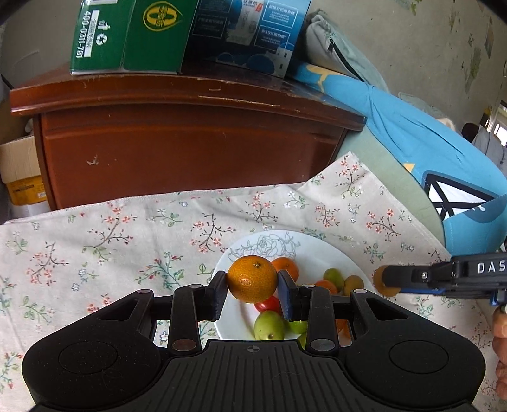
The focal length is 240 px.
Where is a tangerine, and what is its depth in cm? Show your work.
Location: (252, 278)
Edge pixels: (248, 255), (255, 303)
Size in the image = √((255 − 248)² + (303 − 255)²) = 49 px
Real size ≈ 3.1 cm
Depth = focal length × real size ÷ size in the image = 240 × 3.1 ÷ 49 = 15.2 cm
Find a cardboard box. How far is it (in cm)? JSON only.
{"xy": [254, 35], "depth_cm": 36.7}
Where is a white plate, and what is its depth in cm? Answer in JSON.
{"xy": [314, 256], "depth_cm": 29.2}
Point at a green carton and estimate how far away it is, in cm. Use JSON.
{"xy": [154, 36], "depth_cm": 15.0}
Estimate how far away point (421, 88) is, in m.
0.86
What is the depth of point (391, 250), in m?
0.32
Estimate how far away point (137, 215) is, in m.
0.26
